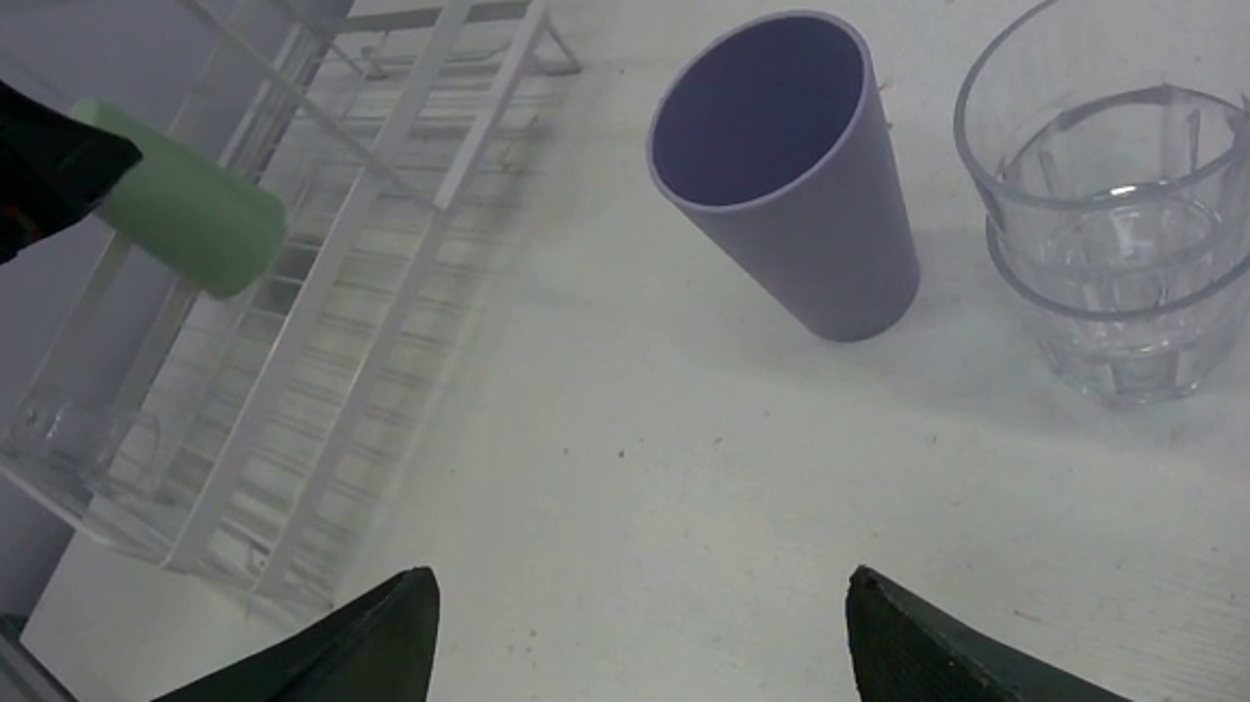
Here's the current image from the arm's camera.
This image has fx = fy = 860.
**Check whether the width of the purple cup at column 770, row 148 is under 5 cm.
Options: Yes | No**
No

